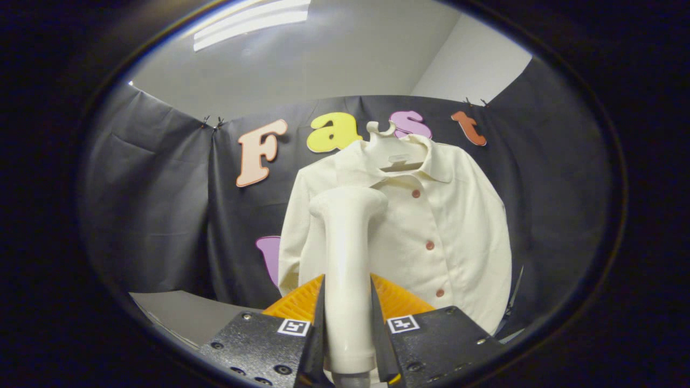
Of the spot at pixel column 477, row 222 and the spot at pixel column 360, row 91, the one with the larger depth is the spot at pixel column 360, row 91.
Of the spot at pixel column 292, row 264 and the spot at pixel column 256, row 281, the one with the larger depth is the spot at pixel column 256, row 281.
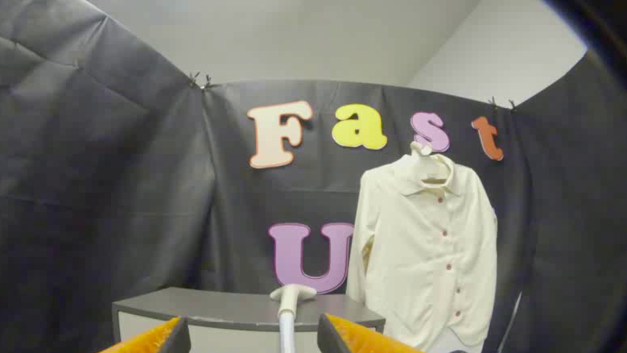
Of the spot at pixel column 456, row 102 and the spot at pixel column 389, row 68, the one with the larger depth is the spot at pixel column 389, row 68.
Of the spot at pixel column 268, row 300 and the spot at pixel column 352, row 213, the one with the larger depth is the spot at pixel column 352, row 213.
